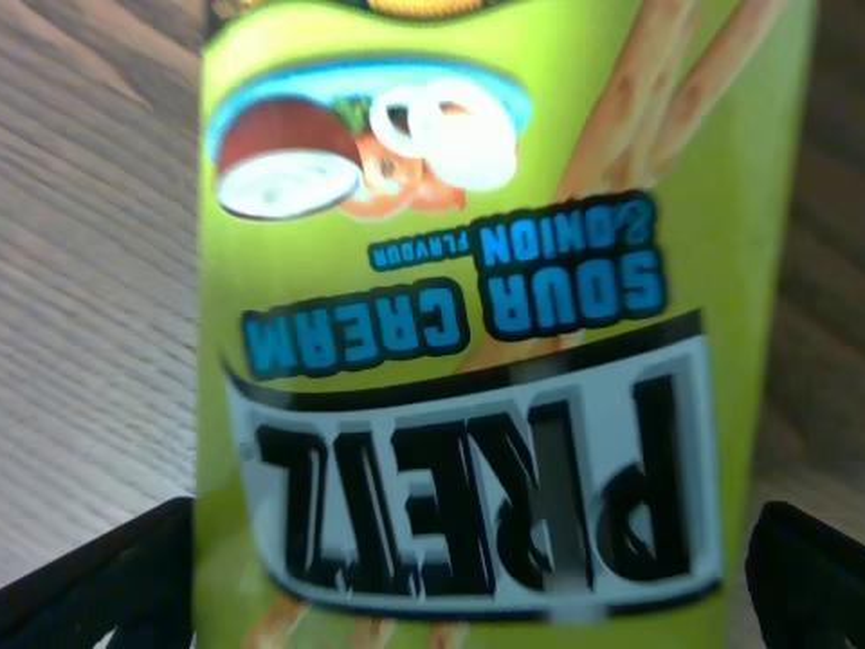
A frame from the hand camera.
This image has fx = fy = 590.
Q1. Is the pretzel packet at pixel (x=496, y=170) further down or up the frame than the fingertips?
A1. In the frame, the pretzel packet at pixel (x=496, y=170) appears further up.

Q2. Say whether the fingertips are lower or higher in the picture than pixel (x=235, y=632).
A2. The fingertips are higher in the picture.

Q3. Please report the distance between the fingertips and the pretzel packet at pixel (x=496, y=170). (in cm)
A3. I'd put it at 5.8 cm.

